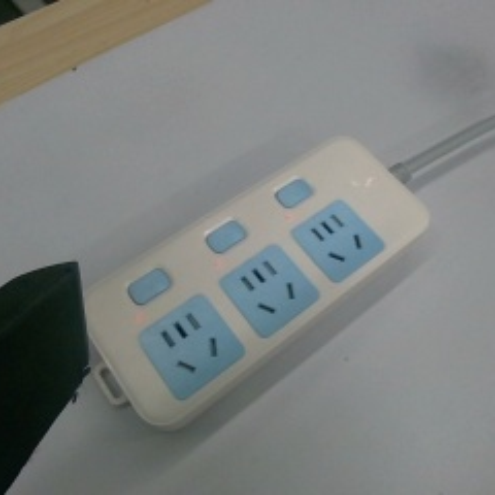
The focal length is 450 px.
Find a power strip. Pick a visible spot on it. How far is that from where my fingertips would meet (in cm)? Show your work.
Where the fingertips would meet: pixel (298, 277), depth ≈ 11.4 cm
Power strip: pixel (209, 304), depth ≈ 19.6 cm
Forward = object depth - fingertip depth = 19.6 - 11.4 = 8.2 cm
Right of the fingertips ≈ -3.2 cm
Down from the fingertips ≈ 1.7 cm
Distance = √(forward² + right² + down²) = √(8.2² + (-3.2)² + 1.7²) = 9.0 cm
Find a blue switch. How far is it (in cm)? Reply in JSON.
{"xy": [155, 283], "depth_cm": 20.0}
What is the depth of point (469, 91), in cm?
30.6
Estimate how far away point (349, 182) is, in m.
0.229
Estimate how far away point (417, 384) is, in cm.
22.0
